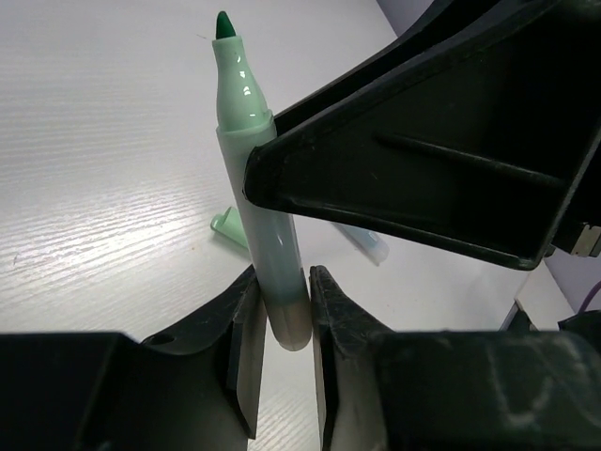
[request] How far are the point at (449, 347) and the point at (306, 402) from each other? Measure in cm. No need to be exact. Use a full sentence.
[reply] The segment joining the point at (449, 347) and the point at (306, 402) has a length of 27 cm.
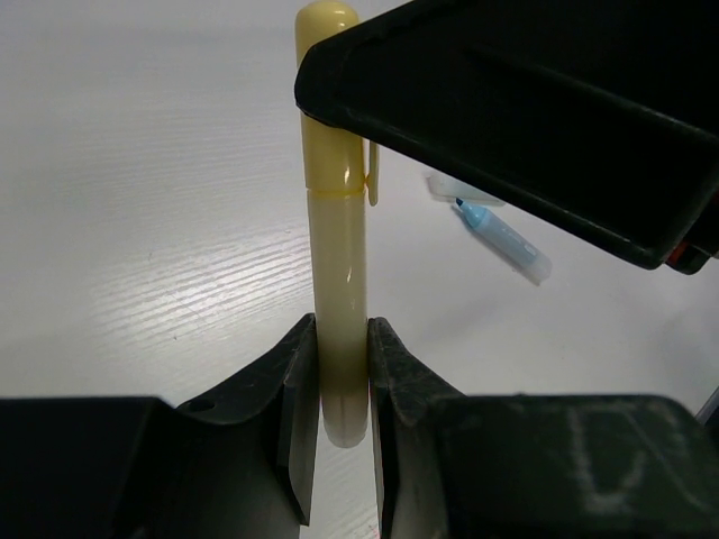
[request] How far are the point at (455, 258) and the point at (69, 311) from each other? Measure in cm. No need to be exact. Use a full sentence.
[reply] The segment joining the point at (455, 258) and the point at (69, 311) has a length of 26 cm.
